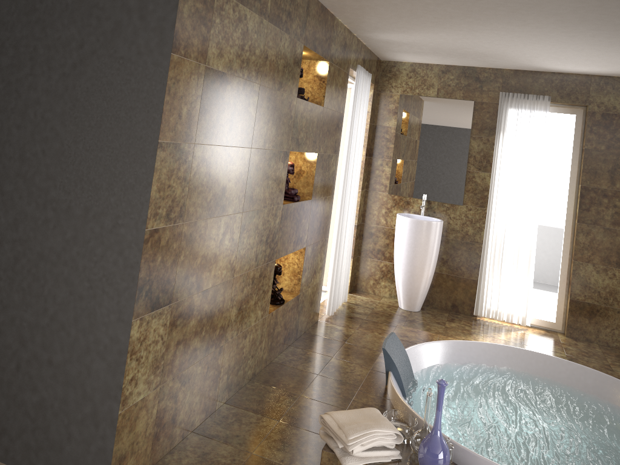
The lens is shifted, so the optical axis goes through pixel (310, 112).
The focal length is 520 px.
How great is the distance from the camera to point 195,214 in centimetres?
243

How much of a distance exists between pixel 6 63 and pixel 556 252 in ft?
23.7

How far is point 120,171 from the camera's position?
215cm

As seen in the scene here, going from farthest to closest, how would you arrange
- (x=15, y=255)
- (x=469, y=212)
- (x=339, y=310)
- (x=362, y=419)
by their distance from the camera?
(x=469, y=212)
(x=339, y=310)
(x=362, y=419)
(x=15, y=255)

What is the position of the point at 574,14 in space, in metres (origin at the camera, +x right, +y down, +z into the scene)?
(1.65, -0.61, 3.26)

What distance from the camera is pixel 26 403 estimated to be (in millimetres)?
2189

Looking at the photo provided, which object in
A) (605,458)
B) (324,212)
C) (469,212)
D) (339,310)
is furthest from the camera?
(469,212)

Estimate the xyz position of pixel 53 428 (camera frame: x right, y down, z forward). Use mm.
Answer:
(-1045, 1289, 2133)

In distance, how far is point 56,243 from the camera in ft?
7.28

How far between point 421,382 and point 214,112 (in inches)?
87.5

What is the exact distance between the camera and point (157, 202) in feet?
7.01

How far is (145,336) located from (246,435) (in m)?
0.92

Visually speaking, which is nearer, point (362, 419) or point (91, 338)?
point (91, 338)

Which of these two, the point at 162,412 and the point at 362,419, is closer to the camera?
the point at 162,412

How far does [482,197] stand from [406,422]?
117 inches

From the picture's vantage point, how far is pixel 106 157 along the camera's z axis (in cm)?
218

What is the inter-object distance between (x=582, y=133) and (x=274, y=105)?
11.6ft

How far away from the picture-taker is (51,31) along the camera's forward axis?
2345mm

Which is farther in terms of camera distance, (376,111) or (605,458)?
(376,111)

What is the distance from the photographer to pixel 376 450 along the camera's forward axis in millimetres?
2340

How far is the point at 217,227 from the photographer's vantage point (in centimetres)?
264

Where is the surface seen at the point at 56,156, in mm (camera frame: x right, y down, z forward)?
(-1100, 192, 2267)

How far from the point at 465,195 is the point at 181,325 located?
3649 mm
